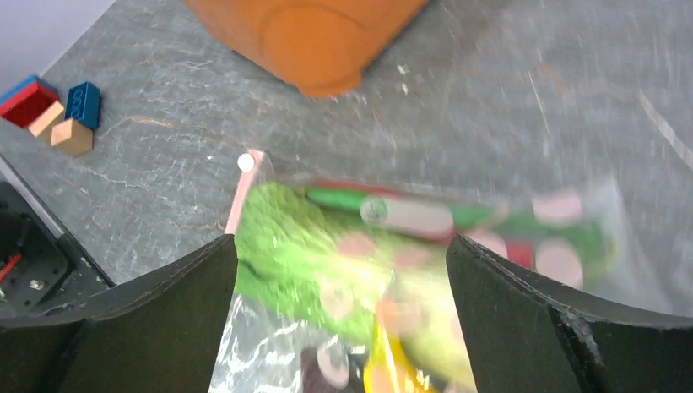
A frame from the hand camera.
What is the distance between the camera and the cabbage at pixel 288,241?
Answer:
0.260 metres.
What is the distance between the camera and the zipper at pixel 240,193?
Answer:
0.339 metres.
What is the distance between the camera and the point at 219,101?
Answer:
0.429 metres.
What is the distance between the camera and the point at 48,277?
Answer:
0.381 metres.
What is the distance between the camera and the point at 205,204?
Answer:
0.377 metres.
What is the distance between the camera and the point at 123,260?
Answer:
0.376 metres.
